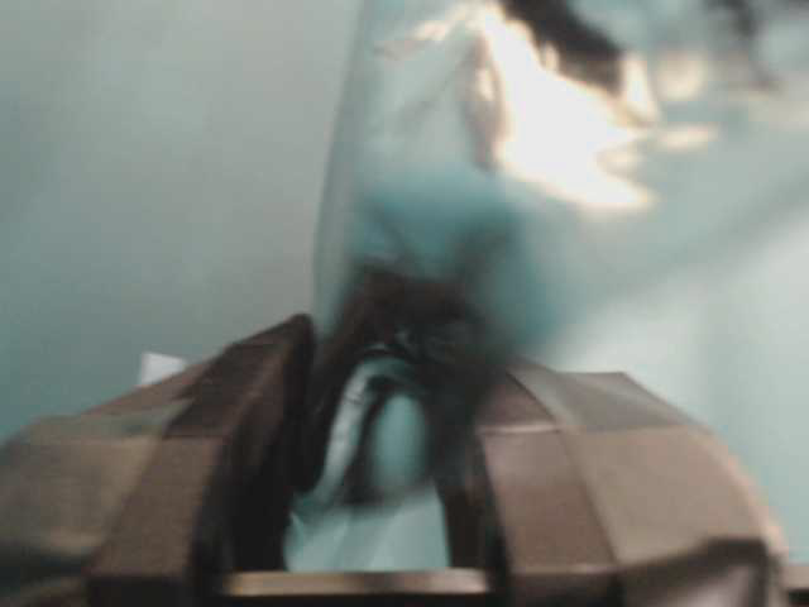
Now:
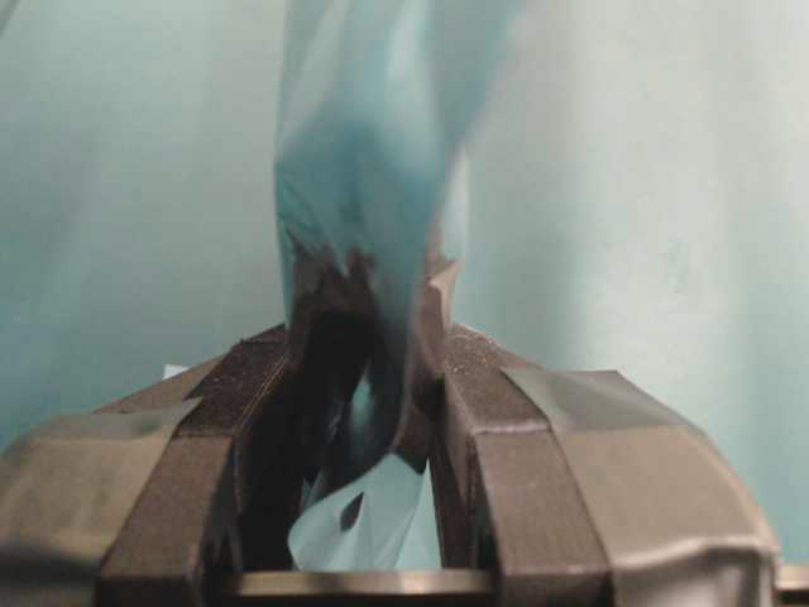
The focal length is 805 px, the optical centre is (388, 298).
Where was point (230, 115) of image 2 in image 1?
[244, 137]
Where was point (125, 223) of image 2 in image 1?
[136, 228]
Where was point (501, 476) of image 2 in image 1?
moved
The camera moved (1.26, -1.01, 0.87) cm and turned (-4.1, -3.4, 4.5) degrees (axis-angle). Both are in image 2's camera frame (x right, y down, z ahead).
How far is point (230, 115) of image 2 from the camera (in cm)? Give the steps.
Same point in image 1: (244, 137)
Lens distortion: small
Without the rotation = (244, 137) rotated by (4.1, 3.4, -4.5) degrees = (276, 88)
Shift in x = 276 - 230 = 46 px
Pixels from centre = 276 - 388 = -112 px
Depth = (focal length * move right - pixels from centre * move ahead) / shift = (805 * 1.26 - (-112) * 0.87) / 46 = (1014.3 - (-97.44)) / 46 = 1111.74 / 46 = 24.2 cm
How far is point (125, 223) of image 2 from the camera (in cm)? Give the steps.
Same point in image 1: (136, 228)
Lens distortion: small
Without the rotation = (136, 228) rotated by (4.1, 3.4, -4.5) degrees = (179, 189)
Shift in x = 179 - 125 = 54 px
Pixels from centre = 179 - 388 = -209 px
Depth = (focal length * move right - pixels from centre * move ahead) / shift = (805 * 1.26 - (-209) * 0.87) / 54 = (1014.3 - (-181.83)) / 54 = 1196.13 / 54 = 22.2 cm
